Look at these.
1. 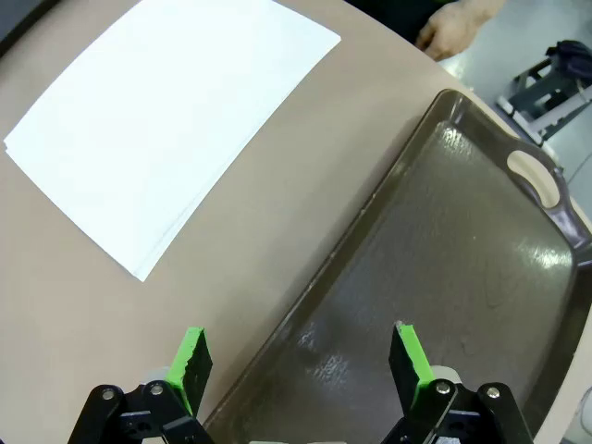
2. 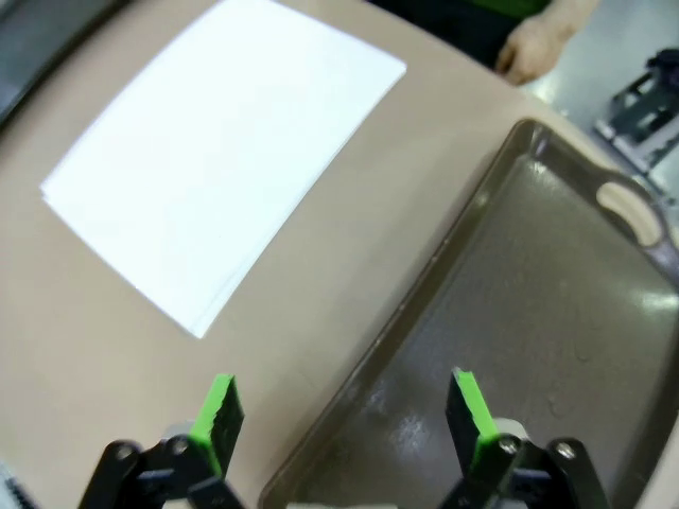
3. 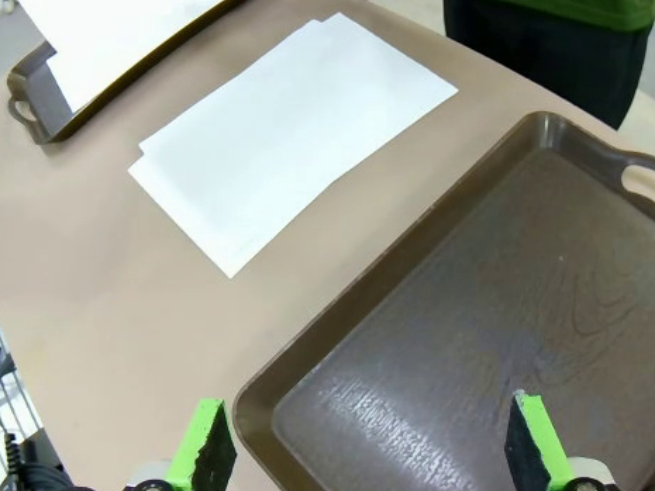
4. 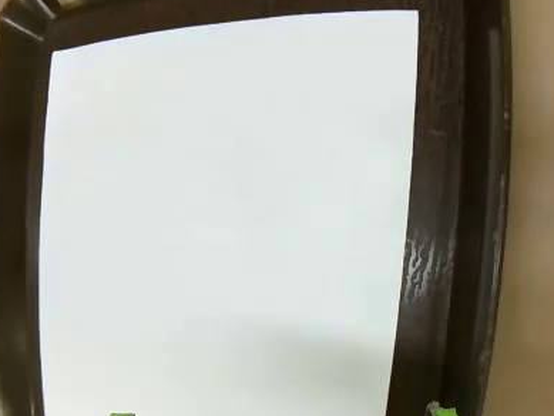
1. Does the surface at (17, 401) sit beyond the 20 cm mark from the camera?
Yes
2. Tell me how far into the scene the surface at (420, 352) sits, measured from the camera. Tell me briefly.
Around 19.5 cm.
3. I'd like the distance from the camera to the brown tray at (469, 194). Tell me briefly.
Approximately 18.5 cm.
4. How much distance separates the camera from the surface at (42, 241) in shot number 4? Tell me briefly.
Depth: 28.8 cm.
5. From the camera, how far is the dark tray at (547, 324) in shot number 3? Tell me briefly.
36.2 cm.
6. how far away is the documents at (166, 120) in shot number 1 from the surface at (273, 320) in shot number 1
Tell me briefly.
18.8 cm or so.
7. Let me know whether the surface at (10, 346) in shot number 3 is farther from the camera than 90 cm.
No
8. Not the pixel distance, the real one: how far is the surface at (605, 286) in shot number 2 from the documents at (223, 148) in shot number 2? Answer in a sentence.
The distance is about 34.7 cm.
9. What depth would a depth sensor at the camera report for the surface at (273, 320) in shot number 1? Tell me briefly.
About 24.4 cm from the camera.
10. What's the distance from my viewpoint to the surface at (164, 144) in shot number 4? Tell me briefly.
Around 25.0 cm.
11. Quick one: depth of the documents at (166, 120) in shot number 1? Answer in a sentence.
The camera is 26.0 cm from the documents at (166, 120) in shot number 1.
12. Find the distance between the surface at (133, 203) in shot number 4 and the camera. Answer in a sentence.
It's roughly 25.7 cm from the lens.
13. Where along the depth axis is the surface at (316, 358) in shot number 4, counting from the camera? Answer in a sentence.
That's 21.4 cm.
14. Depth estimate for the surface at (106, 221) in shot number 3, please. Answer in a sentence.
The camera is 52.5 cm from the surface at (106, 221) in shot number 3.
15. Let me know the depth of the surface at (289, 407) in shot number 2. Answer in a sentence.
I'd say 25.3 cm.
